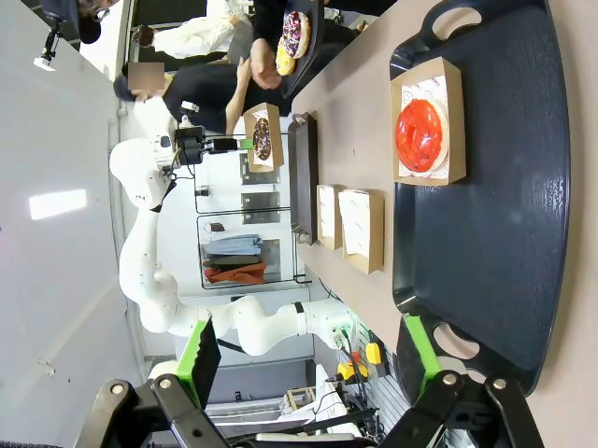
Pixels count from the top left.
<question>Of pixel column 108, row 280 and pixel column 265, row 179, which has the smaller depth?
[a] pixel column 265, row 179 [b] pixel column 108, row 280</question>
<answer>[b]</answer>
<question>From where the camera stands, is pixel column 96, row 225 or pixel column 277, row 295 closer?
[a] pixel column 96, row 225 [b] pixel column 277, row 295</question>
<answer>[a]</answer>
<question>I want the one farther from the camera, pixel column 449, row 272 or pixel column 530, row 60.
[a] pixel column 449, row 272 [b] pixel column 530, row 60</question>
<answer>[a]</answer>
<question>Depth of pixel column 33, row 216 from the viewer?
[a] 2.04 meters [b] 1.42 meters</question>
<answer>[a]</answer>
<question>Based on this photo, what's the distance between pixel column 33, row 216 and pixel column 277, row 295?
[a] 14.88 meters [b] 3.26 meters [c] 6.96 meters</question>
<answer>[b]</answer>
